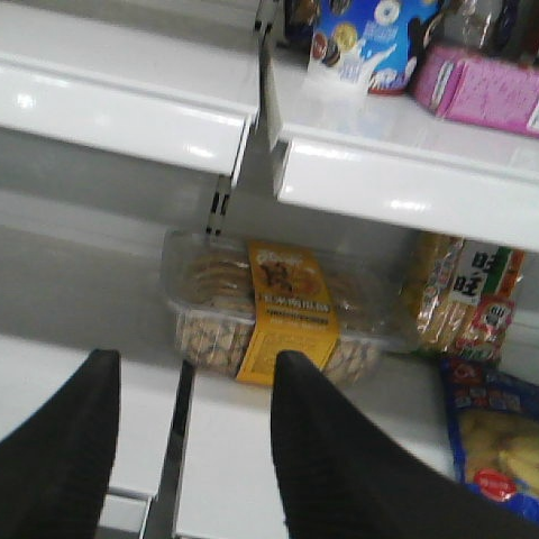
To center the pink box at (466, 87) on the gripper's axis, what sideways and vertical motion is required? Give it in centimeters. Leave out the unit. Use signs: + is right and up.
[15.1, 4.5]
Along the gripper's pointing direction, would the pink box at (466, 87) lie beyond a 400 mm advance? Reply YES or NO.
NO
